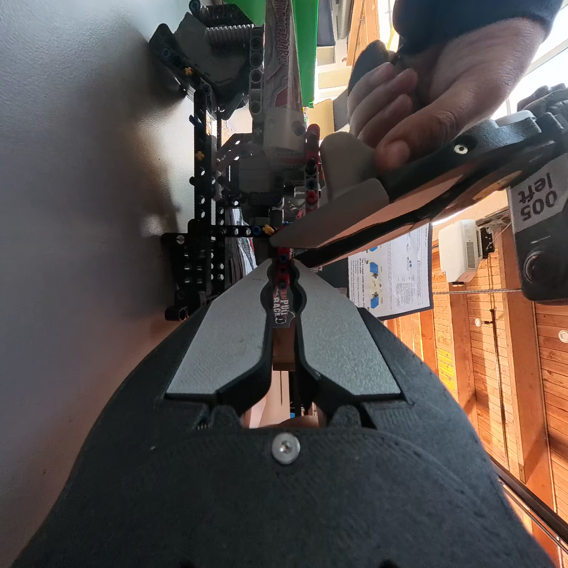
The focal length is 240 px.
The short red beam at x=282, y=270 — depth? In cm, please.
Answer:
14.3
Depth of pixel x=303, y=159 from the viewer? In cm, please.
Answer:
13.2
Estimate the camera's range to the printed sheet at x=393, y=276. In cm, please.
Answer:
58.7
How far is pixel x=348, y=344 from me, looking through this camera? In cm, please.
Answer:
7.9
Can you see whether pixel x=226, y=193 or pixel x=378, y=5 is farther from the camera?
Answer:
pixel x=378, y=5
